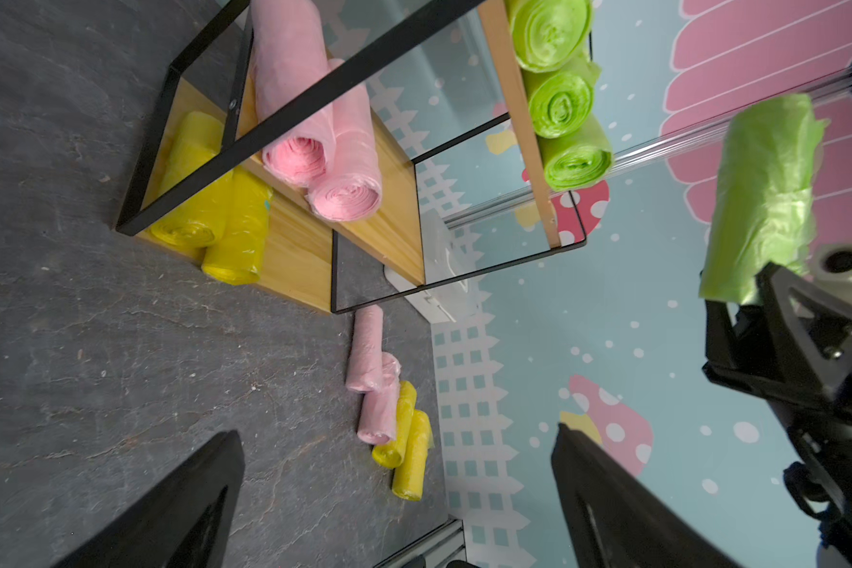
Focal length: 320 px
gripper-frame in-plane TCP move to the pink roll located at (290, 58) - 68mm left / 109mm up
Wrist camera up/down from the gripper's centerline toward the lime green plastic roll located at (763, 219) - up
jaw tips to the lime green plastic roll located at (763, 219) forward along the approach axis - 150mm
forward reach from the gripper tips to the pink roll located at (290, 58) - 191mm
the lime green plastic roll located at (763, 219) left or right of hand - right
